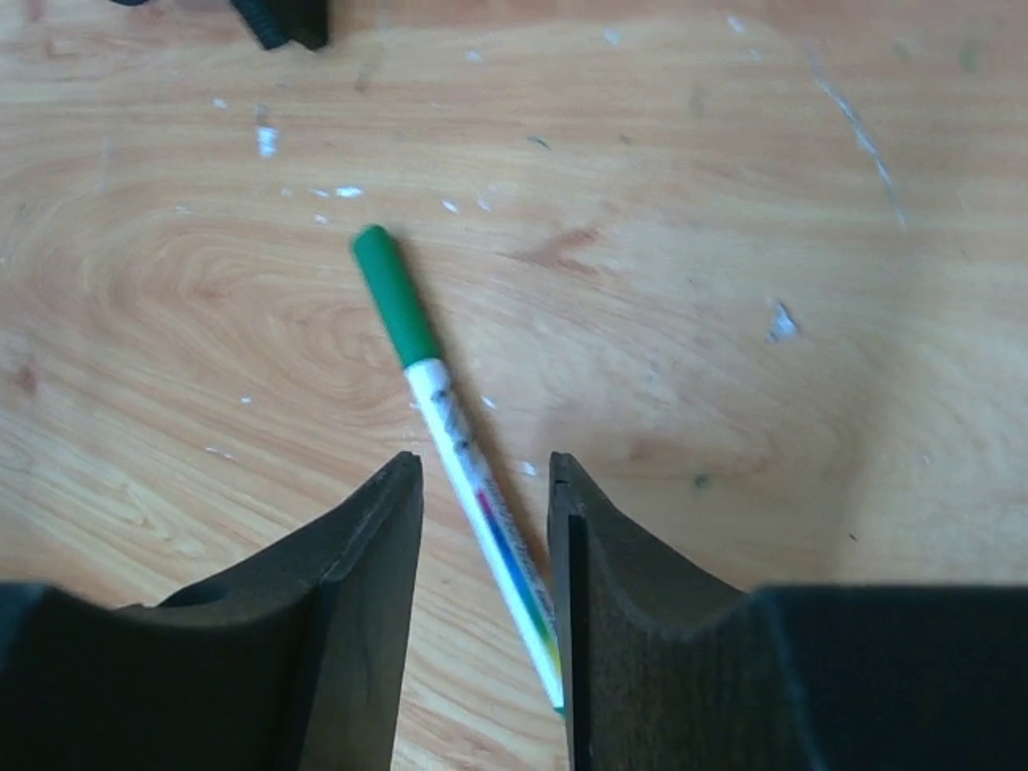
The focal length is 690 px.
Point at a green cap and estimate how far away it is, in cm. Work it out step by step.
Position in the image: (375, 244)
Edge pixels: (366, 228), (421, 359)
Size in the image = sqrt((421 - 366)**2 + (359 - 228)**2) = 142 px
True size ~ 4.1 cm
Distance from the camera = focal length * true size / size in the image = 690 * 4.1 / 142 = 19.9 cm
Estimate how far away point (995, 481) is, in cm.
13.0
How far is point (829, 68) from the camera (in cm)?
14.2
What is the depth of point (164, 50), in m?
0.250
